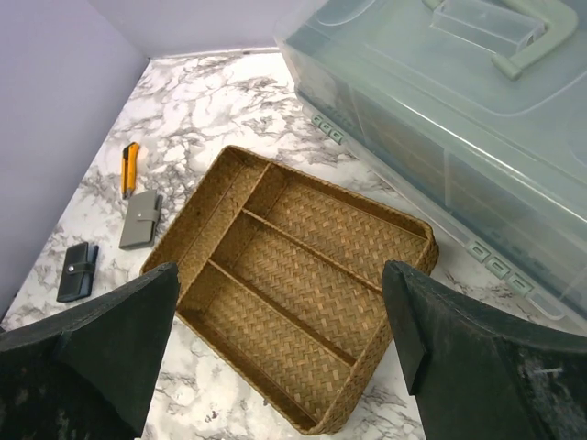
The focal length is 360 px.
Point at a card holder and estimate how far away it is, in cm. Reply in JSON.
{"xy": [78, 270], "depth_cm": 66.6}
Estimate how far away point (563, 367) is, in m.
0.052
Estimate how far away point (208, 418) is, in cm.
47.3
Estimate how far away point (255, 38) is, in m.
0.728
